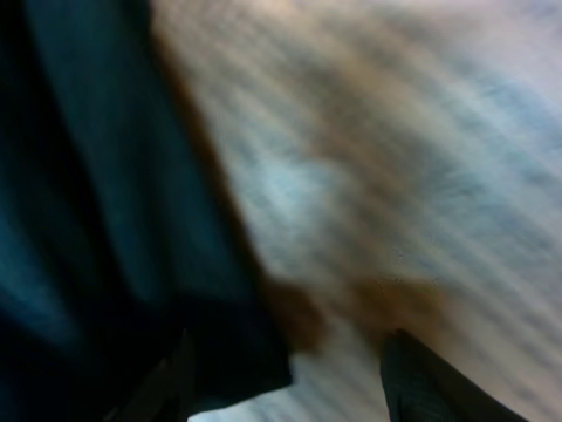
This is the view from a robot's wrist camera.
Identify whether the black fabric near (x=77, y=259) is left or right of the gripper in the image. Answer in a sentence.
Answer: Relative to the gripper, the black fabric near (x=77, y=259) is on the left.
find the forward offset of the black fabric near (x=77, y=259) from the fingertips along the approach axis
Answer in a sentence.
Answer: The forward offset of the black fabric near (x=77, y=259) from the gripper's fingertips along the approach axis is 10 millimetres.
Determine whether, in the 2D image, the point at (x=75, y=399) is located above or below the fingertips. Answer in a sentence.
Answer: In the 2D image, the point at (x=75, y=399) is below the fingertips.
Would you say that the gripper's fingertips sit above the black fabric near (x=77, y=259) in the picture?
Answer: No.
